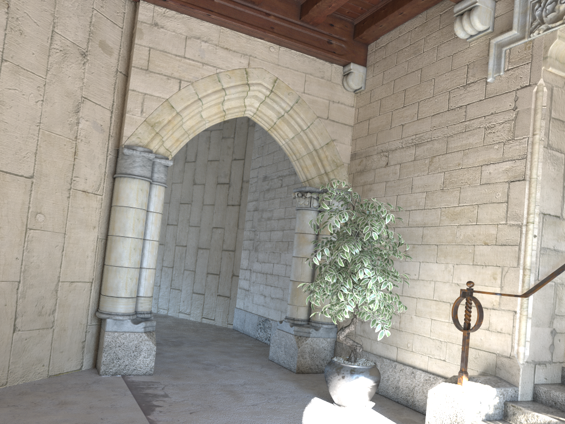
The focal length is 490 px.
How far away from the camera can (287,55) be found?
4475 millimetres

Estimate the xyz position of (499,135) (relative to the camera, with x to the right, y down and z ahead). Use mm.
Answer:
(1435, -655, 3229)

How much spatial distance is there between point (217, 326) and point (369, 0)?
15.3 ft

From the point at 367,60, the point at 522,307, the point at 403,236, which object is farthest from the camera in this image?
the point at 367,60

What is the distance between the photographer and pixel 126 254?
3756mm

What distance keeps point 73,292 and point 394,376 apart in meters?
2.53

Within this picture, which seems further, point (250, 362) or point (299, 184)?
point (299, 184)

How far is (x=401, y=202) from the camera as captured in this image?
158 inches

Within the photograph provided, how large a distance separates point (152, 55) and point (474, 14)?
95.4 inches

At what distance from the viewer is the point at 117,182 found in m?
3.81

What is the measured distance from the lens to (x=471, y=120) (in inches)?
136

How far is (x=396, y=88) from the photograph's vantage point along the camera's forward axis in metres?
4.26

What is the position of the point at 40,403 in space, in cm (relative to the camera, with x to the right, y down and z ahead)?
(-143, 100, 290)

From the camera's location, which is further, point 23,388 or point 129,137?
point 129,137

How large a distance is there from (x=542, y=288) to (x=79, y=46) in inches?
139

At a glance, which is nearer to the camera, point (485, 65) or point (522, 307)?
point (522, 307)

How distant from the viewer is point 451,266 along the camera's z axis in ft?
11.4

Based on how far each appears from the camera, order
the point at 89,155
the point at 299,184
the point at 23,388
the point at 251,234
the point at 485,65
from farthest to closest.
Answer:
1. the point at 251,234
2. the point at 299,184
3. the point at 89,155
4. the point at 485,65
5. the point at 23,388

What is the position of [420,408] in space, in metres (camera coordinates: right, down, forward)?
(1.00, 1.26, 3.54)

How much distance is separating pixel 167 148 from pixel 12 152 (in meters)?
1.29

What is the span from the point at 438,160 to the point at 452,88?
540mm

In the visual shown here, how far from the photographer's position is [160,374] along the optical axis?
12.7ft

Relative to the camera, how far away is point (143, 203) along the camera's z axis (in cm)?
384
